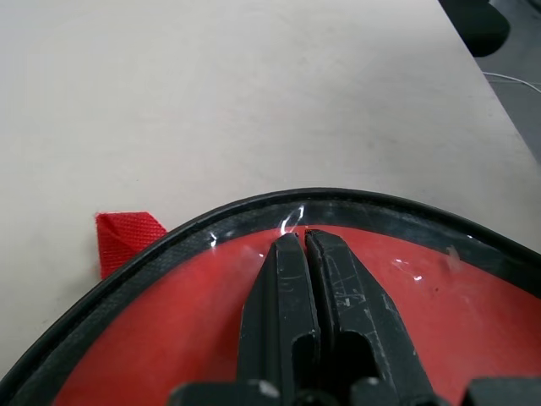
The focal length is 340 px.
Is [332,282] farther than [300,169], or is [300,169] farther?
[300,169]

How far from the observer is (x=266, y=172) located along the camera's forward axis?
14.6 cm

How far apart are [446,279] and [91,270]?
120 mm

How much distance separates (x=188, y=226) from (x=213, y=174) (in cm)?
4.3

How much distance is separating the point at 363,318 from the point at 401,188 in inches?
3.69

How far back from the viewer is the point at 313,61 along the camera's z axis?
0.201 metres

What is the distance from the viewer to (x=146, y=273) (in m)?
0.098

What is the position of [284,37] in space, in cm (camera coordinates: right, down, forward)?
(0.9, -11.0, 21.7)

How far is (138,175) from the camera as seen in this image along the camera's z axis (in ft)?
0.456

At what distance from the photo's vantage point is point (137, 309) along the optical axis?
0.094 m

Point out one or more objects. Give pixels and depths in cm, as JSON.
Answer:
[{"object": "case", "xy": [170, 354], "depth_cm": 9.0}]

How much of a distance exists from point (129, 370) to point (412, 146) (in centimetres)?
14.4

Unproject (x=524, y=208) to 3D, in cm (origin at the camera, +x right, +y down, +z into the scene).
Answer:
(10.6, 0.1, 13.8)

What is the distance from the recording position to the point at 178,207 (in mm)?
132

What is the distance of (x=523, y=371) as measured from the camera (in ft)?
0.313

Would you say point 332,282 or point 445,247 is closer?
point 332,282

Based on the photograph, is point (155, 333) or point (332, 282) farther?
point (155, 333)

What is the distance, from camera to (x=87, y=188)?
0.133m
